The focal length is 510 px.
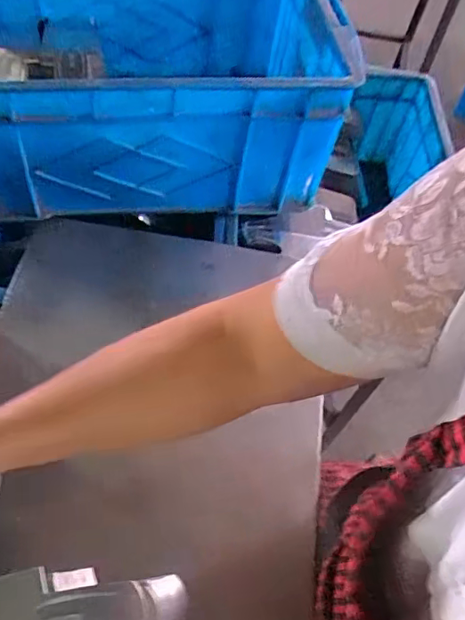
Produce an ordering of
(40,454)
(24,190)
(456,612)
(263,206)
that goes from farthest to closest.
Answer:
(263,206)
(24,190)
(40,454)
(456,612)

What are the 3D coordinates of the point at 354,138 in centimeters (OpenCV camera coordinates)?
(20.1, -28.8, 92.3)

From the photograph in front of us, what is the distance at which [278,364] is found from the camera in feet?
1.060

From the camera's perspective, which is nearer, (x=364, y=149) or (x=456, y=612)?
(x=456, y=612)

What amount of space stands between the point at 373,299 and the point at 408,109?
2.442 ft

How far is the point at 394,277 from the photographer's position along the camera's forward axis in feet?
0.826

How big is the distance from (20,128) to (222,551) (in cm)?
44.5

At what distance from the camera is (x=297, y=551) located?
44.4cm

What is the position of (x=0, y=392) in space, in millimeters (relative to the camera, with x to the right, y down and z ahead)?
(-232, 83, 480)

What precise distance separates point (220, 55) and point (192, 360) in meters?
0.597

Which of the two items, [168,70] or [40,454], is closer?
[40,454]

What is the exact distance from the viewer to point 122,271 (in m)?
0.566

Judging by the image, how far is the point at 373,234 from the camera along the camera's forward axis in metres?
0.268

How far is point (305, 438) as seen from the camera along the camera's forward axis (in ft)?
1.550

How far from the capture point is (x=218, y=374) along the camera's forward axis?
319 millimetres

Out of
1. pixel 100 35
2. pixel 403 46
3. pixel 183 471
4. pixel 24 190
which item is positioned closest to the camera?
pixel 183 471

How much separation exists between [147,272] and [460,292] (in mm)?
388

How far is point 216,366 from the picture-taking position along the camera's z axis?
318 mm

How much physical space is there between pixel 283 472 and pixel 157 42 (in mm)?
613

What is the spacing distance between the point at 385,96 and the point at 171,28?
1.211 feet

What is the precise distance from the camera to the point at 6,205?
568 mm

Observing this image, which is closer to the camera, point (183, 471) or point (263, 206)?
point (183, 471)

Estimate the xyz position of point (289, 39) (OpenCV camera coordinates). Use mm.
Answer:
(71, -351, 713)
